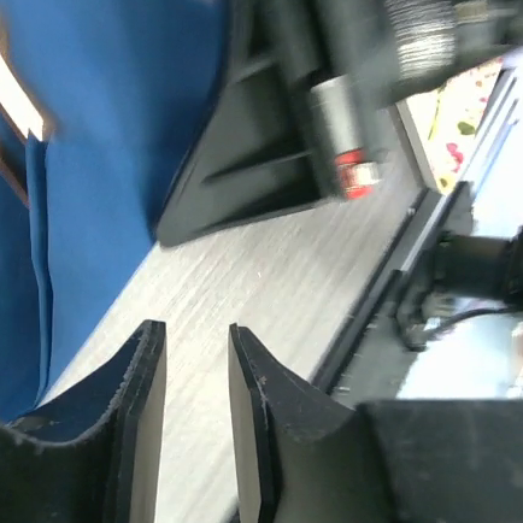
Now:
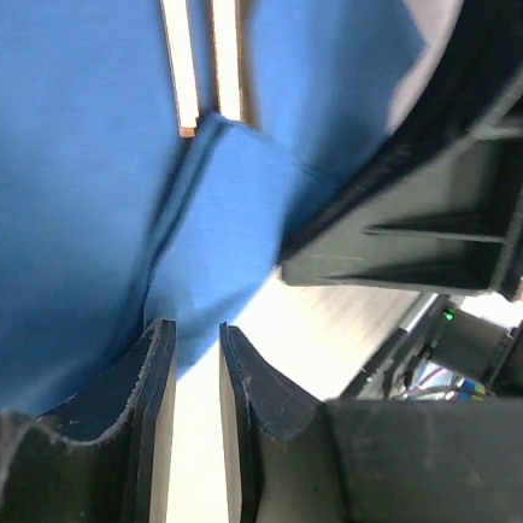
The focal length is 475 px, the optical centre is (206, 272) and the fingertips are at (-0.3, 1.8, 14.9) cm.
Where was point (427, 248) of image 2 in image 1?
[266, 179]
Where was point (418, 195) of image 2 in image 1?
[231, 139]
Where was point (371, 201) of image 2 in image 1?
[194, 158]
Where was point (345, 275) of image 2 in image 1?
[210, 225]
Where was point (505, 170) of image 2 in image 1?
[283, 95]
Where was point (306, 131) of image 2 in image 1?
[127, 123]
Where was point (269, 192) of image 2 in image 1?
[113, 181]
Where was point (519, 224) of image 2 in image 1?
[308, 135]
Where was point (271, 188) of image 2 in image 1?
[113, 178]
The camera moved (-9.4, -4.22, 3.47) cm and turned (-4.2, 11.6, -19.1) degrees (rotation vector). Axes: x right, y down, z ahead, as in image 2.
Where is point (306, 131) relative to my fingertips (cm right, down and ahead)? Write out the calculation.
Match in image 1: (127, 123)
Lens distortion: small
With the camera's turn undone = (127, 123) rotated by (4.2, -11.6, 19.1) degrees = (86, 41)
Parallax in x = 86 - 306 = -220 px
Pixels from centre = 86 - 206 = -120 px
Depth = (focal length * move right - pixels from centre * move ahead) / parallax = (475 * (-9.4) - (-120) * 3.47) / (-220) = (-4465 - (-416.4)) / (-220) = -4048.6 / (-220) = 18.4 cm
Right of the camera = (x - centre x) * depth / focal length = (306 - 206) * 18.4 / 475 = 3.9 cm
Down from the camera = (y - centre y) * depth / focal length = (131 - 272) * 18.4 / 475 = -5.5 cm
From the fingertips = (right, down, depth) - fingertips = (3.9, -5.5, 18.4) - (-0.3, 1.8, 14.9) = (4.2, -7.3, 3.5) cm
Is that point where the fingertips would close? no
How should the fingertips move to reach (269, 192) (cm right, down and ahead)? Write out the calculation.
Match in image 1: (113, 181)
Lens distortion: small
With the camera's turn undone = (113, 181) rotated by (4.2, -11.6, 19.1) degrees = (51, 94)
Parallax in x = 51 - 269 = -218 px
Pixels from centre = 51 - 206 = -155 px
Depth = (focal length * move right - pixels from centre * move ahead) / parallax = (475 * (-9.4) - (-155) * 3.47) / (-218) = (-4465 - (-537.85)) / (-218) = -3927.15 / (-218) = 18.0 cm
Right of the camera = (x - centre x) * depth / focal length = (269 - 206) * 18.0 / 475 = 2.4 cm
Down from the camera = (y - centre y) * depth / focal length = (192 - 272) * 18.0 / 475 = -3.0 cm
From the fingertips = (right, down, depth) - fingertips = (2.4, -3.0, 18.0) - (-0.3, 1.8, 14.9) = (2.7, -4.8, 3.1) cm
Is that point where the fingertips would close? no
